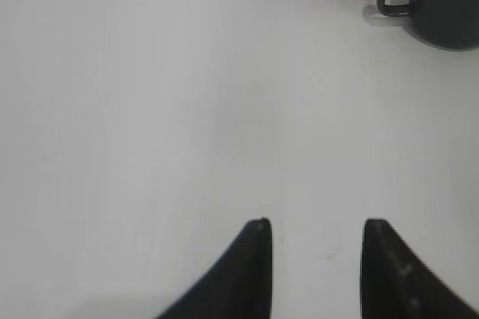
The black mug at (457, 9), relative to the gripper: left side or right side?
right
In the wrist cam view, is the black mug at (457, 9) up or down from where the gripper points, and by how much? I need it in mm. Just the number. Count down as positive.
-16
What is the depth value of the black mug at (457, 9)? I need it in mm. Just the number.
420
